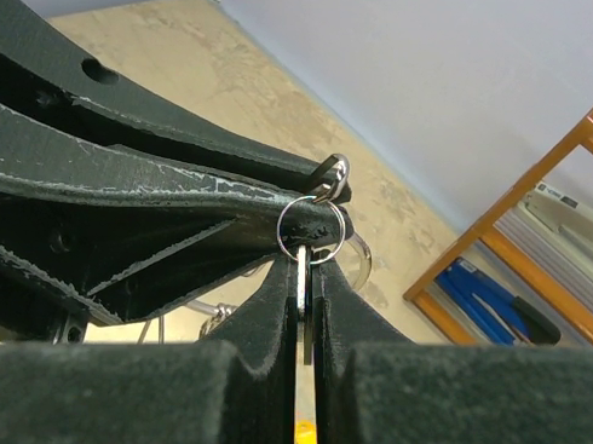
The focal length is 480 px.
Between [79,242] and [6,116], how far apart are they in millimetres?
45

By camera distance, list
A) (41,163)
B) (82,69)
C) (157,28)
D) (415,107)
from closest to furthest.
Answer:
(41,163)
(82,69)
(415,107)
(157,28)

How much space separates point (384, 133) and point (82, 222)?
64.0 centimetres

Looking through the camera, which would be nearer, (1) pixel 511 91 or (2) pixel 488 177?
(1) pixel 511 91

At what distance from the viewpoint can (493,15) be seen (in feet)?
1.81

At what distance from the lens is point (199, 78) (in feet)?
2.27

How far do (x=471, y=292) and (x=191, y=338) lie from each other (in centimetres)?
33.3

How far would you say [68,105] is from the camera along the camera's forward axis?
116mm

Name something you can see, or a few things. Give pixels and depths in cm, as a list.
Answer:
- silver key (301, 301): 10.8 cm

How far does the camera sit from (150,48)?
697 millimetres

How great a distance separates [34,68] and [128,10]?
716 millimetres

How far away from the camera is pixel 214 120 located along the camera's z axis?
652 mm

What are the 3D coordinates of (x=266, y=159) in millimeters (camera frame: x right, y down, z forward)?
(-8, -18, 137)

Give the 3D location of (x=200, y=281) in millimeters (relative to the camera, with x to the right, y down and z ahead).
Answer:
(-31, 19, 154)

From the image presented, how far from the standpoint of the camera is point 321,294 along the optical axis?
10.4cm

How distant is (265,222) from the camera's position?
0.438ft

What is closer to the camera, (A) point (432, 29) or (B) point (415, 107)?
(A) point (432, 29)

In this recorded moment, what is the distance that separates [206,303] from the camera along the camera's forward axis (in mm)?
488
